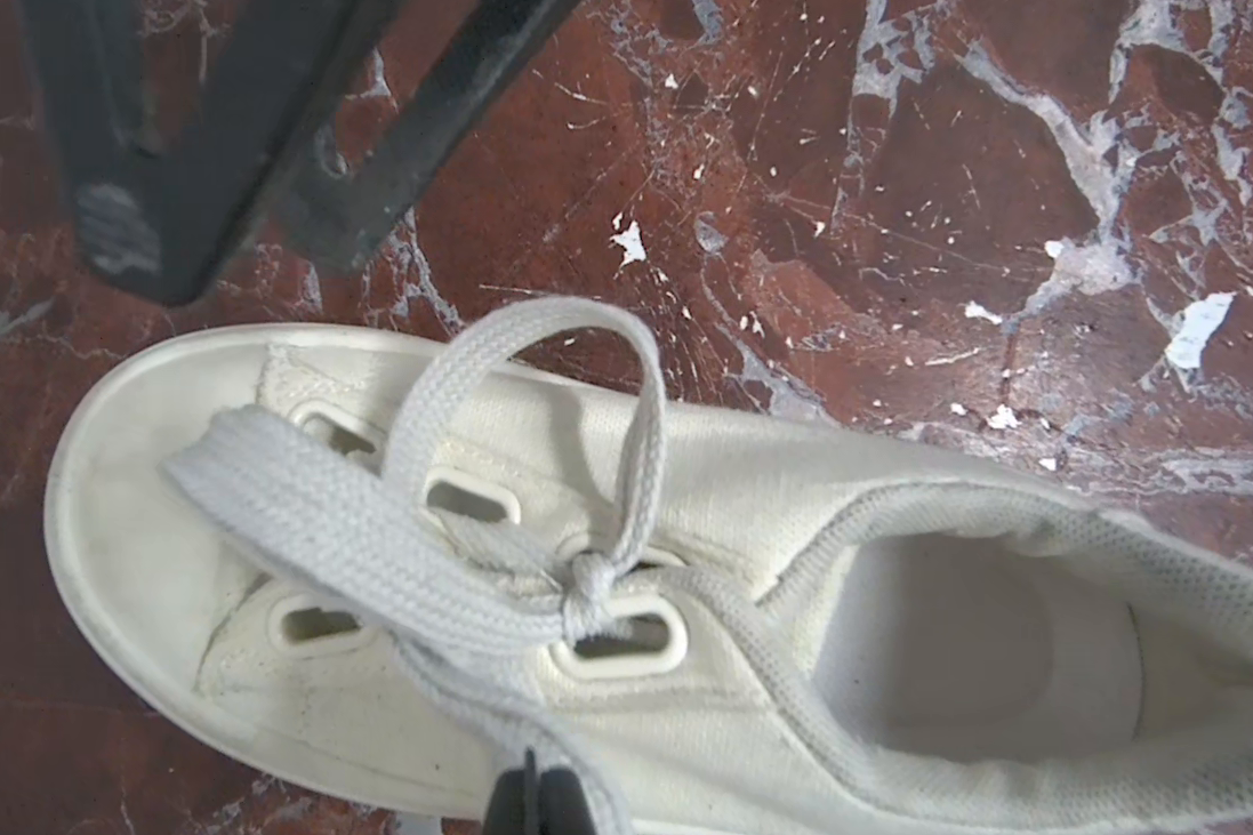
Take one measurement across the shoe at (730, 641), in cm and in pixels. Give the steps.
Actual size ≈ 21.6 cm
Edge pixels: (76, 413), (1236, 818)
Size in pixels = √((1236 - 76)² + (818 - 413)²) = 1229 px
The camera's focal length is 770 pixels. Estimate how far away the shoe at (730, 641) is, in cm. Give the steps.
Distance from the camera = focal length · actual size / size in pixels = 770 · 21.6 / 1229 = 13.5 cm
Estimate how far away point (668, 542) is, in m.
0.134
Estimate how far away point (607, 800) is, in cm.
12.7
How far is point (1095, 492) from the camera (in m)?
0.204
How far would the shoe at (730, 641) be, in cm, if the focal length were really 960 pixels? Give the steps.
Distance from the camera = focal length · actual size / size in pixels = 960 · 21.6 / 1229 = 16.9 cm
